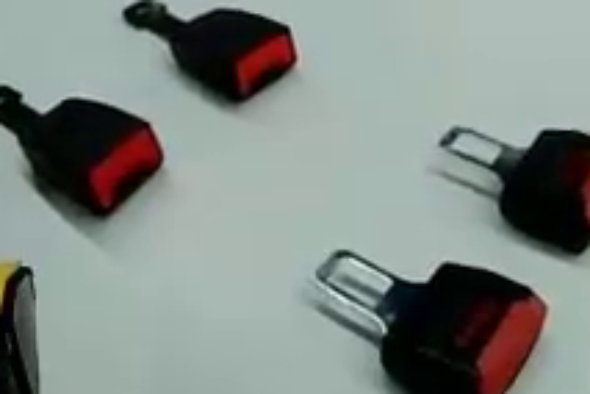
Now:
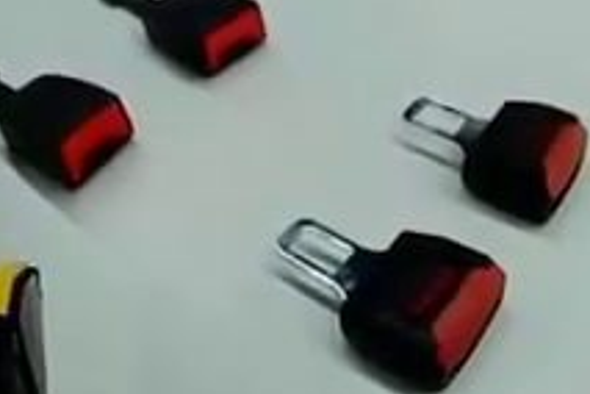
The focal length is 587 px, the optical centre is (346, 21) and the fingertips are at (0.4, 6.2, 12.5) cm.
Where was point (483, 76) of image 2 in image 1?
[516, 101]
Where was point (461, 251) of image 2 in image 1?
[502, 282]
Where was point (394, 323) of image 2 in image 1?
[438, 356]
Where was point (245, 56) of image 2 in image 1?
[275, 81]
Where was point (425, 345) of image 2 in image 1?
[468, 378]
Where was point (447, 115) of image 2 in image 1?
[483, 143]
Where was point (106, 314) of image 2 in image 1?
[137, 342]
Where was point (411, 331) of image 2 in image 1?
[454, 364]
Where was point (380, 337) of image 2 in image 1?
[423, 370]
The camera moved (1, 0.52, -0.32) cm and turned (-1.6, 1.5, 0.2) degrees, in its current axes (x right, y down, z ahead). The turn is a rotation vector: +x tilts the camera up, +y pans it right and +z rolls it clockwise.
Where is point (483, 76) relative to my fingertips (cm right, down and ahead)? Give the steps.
Match in image 1: (516, 101)
Lens distortion: too large to triangulate
Estimated depth ≈ 33.7 cm
Right of the camera ≈ 8.1 cm
Down from the camera ≈ 3.2 cm
Offset = (right, down, depth) - fingertips = (8.1, 3.2, 33.7) - (0.4, 6.2, 12.5) = (7.7, -3.0, 21.2) cm
Is that point where the fingertips would close? no
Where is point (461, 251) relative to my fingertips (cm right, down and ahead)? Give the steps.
Match in image 1: (502, 282)
Lens distortion: too large to triangulate
Estimated depth ≈ 20.1 cm
Right of the camera ≈ 4.2 cm
Down from the camera ≈ 8.4 cm
Offset = (right, down, depth) - fingertips = (4.2, 8.4, 20.1) - (0.4, 6.2, 12.5) = (3.8, 2.2, 7.6) cm
Is that point where the fingertips would close? no
